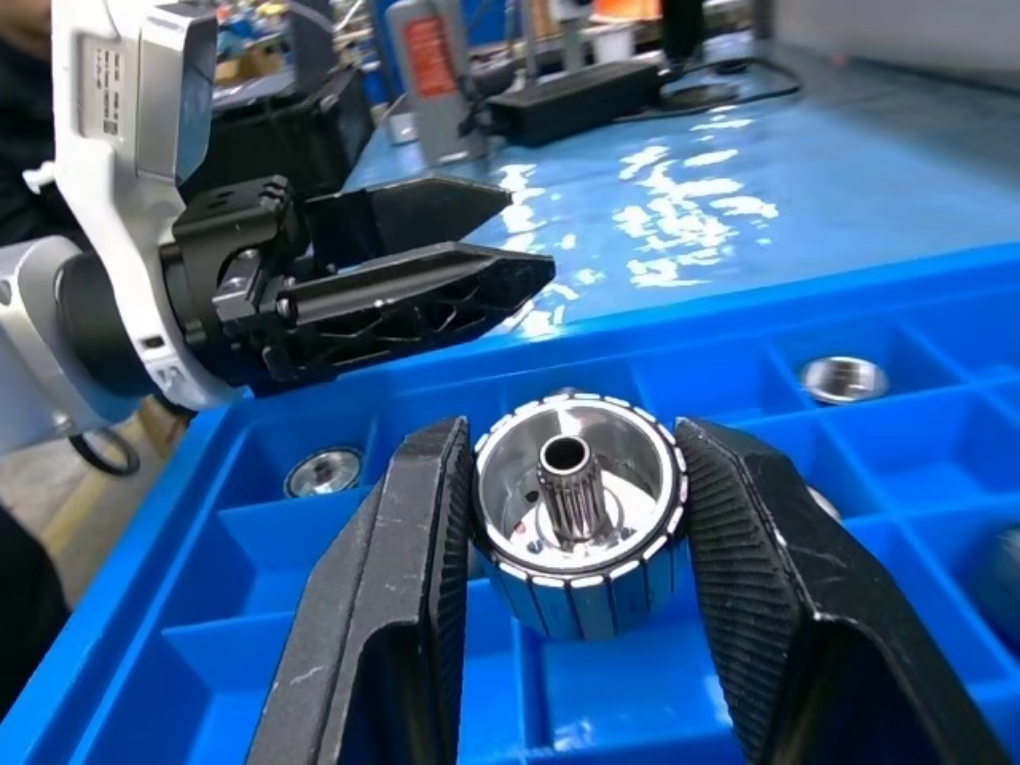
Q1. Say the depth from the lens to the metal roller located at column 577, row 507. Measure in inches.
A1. 3.5 in

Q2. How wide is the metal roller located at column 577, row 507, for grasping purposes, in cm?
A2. 2.9 cm

